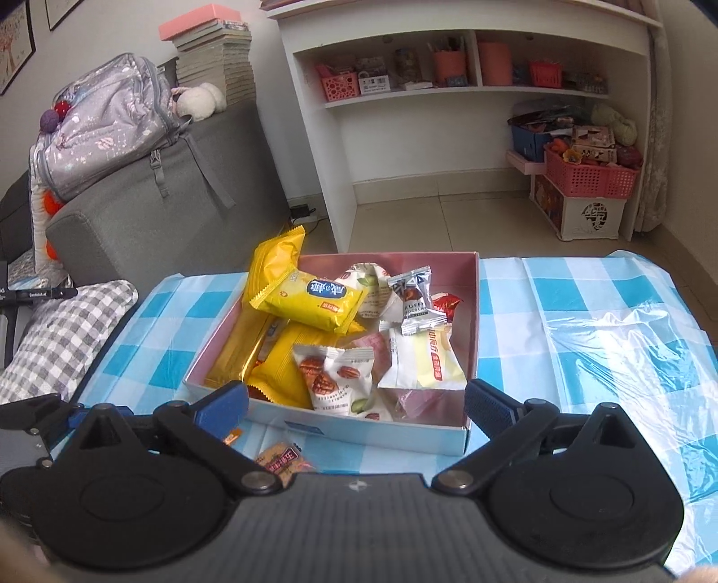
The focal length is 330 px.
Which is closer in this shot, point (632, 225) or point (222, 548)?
point (222, 548)

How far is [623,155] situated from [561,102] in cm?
34.9

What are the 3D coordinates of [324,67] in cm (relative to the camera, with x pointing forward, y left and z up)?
(80.1, 9.6, 70.0)

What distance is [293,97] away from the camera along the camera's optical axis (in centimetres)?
99.2

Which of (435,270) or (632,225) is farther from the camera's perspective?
(632,225)

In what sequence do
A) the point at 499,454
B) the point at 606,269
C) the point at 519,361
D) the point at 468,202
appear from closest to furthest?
the point at 499,454, the point at 519,361, the point at 606,269, the point at 468,202

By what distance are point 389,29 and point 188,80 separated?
2.007 feet

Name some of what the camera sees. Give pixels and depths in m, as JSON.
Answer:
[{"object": "silver chocolate sachet", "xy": [415, 298], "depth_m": 0.267}, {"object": "yellow biscuit pack", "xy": [309, 303], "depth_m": 0.273}]

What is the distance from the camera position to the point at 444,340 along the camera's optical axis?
26.1 centimetres

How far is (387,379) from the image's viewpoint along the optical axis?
8.93 inches

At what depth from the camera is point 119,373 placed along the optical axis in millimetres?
360

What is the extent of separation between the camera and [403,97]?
3.298 feet

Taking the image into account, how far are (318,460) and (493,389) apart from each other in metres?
0.18

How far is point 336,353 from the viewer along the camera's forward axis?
243 mm

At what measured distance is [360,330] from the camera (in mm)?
307

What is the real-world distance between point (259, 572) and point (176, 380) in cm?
36.5

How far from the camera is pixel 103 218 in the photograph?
1.429 ft

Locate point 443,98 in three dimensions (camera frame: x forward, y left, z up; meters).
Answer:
(0.991, -0.308, 0.733)
